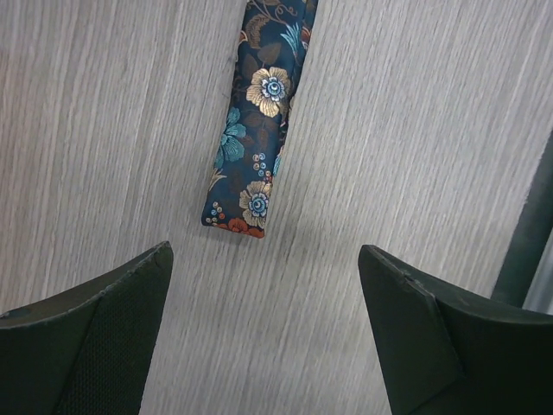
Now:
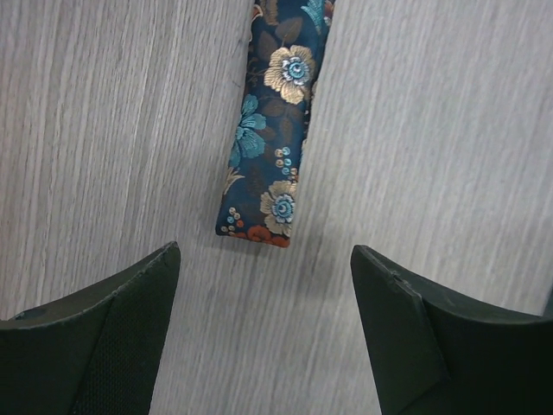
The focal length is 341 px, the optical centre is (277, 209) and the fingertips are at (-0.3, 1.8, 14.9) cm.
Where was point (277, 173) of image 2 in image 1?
[254, 175]
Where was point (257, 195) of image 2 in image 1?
[237, 193]
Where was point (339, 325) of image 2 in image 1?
[308, 309]
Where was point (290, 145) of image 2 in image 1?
[266, 152]
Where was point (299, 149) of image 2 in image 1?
[274, 155]
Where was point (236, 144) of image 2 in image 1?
[220, 149]
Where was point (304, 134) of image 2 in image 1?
[281, 142]
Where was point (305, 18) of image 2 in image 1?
[283, 44]
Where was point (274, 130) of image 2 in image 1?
[252, 138]
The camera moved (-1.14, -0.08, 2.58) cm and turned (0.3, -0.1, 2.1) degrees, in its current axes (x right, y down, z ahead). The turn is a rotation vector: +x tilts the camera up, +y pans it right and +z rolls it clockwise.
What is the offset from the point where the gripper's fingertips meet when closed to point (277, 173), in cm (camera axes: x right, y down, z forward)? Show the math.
Same point in image 1: (254, 175)
Lens distortion: small
With the camera's turn undone = (254, 175) rotated by (-0.3, 0.1, -2.1) degrees = (253, 178)
Parallax in x = 253 − 277 = -24 px
Pixels from centre = 253 − 277 = -24 px
Depth = (focal length × move right − pixels from centre × move ahead) / parallax = (341 × (-1.14) − (-24) × 2.58) / (-24) = (-388.74 − (-61.92)) / (-24) = -326.82 / (-24) = 13.6 cm
Right of the camera = (x − centre x) × depth / focal length = (277 − 277) × 13.6 / 341 = 0.0 cm
Down from the camera = (y − centre y) × depth / focal length = (173 − 209) × 13.6 / 341 = -1.4 cm
Offset = (right, down, depth) − fingertips = (0.0, -1.4, 13.6) − (-0.3, 1.8, 14.9) = (0.3, -3.2, -1.3) cm
Between the fingers? no
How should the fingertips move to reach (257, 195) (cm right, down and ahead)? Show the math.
Same point in image 1: (237, 193)
Lens distortion: small
With the camera's turn undone = (237, 193) rotated by (-0.3, 0.1, -2.1) degrees = (237, 196)
Parallax in x = 237 − 257 = -20 px
Pixels from centre = 237 − 277 = -40 px
Depth = (focal length × move right − pixels from centre × move ahead) / parallax = (341 × (-1.14) − (-40) × 2.58) / (-20) = (-388.74 − (-103.2)) / (-20) = -285.54 / (-20) = 14.3 cm
Right of the camera = (x − centre x) × depth / focal length = (257 − 277) × 14.3 / 341 = -0.8 cm
Down from the camera = (y − centre y) × depth / focal length = (195 − 209) × 14.3 / 341 = -0.6 cm
Offset = (right, down, depth) − fingertips = (-0.8, -0.6, 14.3) − (-0.3, 1.8, 14.9) = (-0.5, -2.4, -0.6) cm
Between the fingers? no
